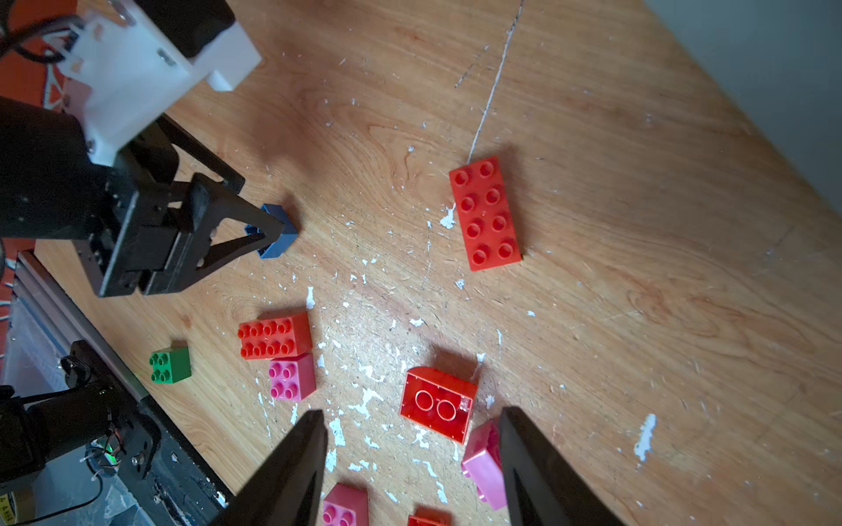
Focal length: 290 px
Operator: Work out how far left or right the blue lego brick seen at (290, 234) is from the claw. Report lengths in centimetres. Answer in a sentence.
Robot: In the left-right direction, the blue lego brick seen at (290, 234) is displaced from the claw by 10.9 centimetres left.
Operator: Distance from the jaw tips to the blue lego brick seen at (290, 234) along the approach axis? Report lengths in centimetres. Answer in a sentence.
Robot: In the pointing direction, the distance still to close between the jaws and the blue lego brick seen at (290, 234) is 17.7 centimetres.
